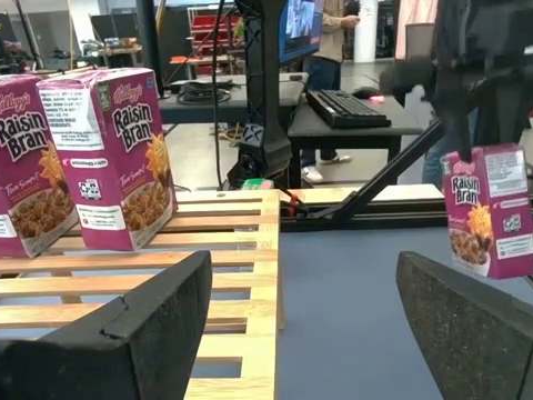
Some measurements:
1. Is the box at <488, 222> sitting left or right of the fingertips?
Right
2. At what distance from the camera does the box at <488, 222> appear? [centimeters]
32.1 centimeters
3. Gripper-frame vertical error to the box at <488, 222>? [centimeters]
7.0 centimeters down
